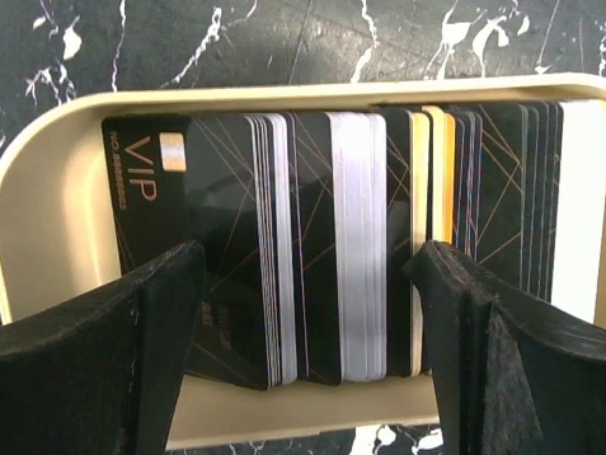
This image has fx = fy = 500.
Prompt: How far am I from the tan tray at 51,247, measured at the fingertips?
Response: About 7.7 centimetres.

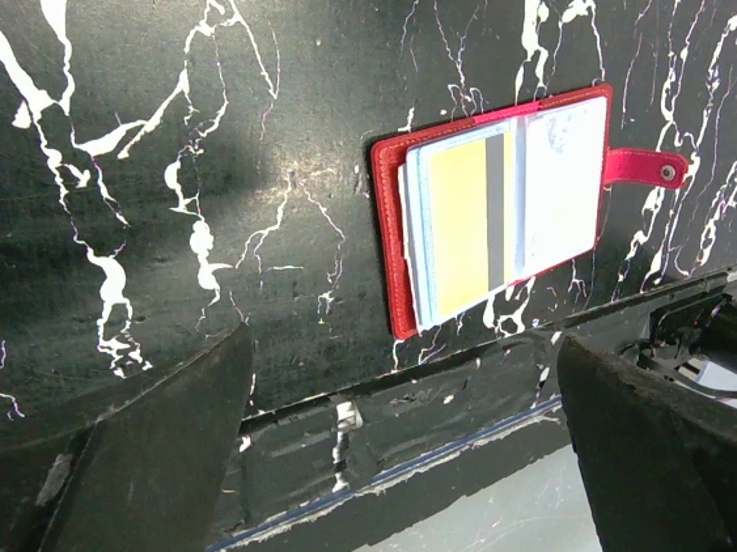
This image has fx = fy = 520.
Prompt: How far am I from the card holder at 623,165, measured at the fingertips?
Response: About 23.2 centimetres.

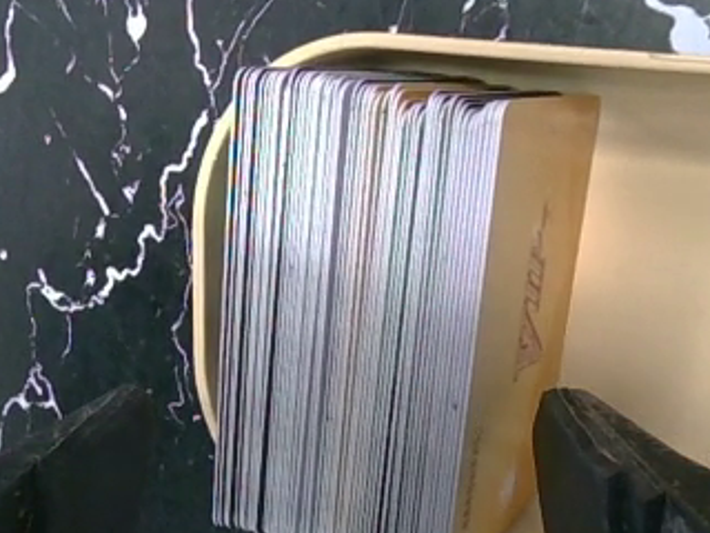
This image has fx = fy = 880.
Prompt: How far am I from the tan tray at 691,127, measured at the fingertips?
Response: About 8.5 centimetres.

